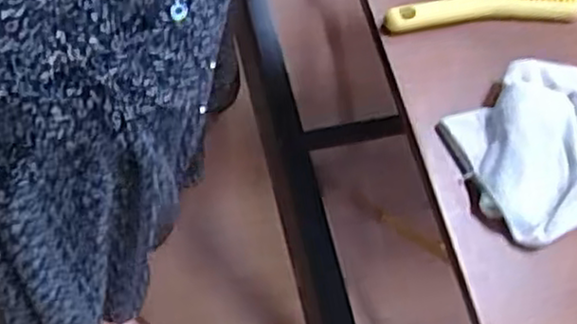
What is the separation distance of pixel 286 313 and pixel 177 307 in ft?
0.658

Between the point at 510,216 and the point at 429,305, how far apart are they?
655mm

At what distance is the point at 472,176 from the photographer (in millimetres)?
699

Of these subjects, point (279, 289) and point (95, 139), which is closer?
point (95, 139)

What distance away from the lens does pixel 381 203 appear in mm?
1357

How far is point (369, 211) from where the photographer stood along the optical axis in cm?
136.8

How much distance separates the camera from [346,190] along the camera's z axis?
1381 millimetres

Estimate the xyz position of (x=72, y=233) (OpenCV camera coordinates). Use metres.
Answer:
(-0.168, 0.056, 0.570)

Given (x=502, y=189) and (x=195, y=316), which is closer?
(x=502, y=189)

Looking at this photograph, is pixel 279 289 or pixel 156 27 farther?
pixel 279 289

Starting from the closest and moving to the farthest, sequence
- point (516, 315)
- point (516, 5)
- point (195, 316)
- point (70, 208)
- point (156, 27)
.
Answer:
point (156, 27) → point (70, 208) → point (516, 315) → point (516, 5) → point (195, 316)

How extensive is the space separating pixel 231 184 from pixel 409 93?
28.00 inches

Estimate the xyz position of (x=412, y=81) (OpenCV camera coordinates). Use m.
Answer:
(0.128, -0.082, 0.747)

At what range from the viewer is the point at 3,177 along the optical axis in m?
0.475

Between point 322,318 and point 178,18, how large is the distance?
961mm

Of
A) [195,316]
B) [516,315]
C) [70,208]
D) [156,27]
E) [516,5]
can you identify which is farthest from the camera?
[195,316]

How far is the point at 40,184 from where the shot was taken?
1.664 ft

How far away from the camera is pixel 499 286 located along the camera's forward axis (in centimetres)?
67.5

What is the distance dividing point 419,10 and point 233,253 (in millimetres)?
745

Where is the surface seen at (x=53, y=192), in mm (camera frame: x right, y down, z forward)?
(-167, 22, 519)

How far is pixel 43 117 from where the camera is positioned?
1.303ft

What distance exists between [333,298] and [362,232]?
0.441 feet

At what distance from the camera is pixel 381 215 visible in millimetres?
1355
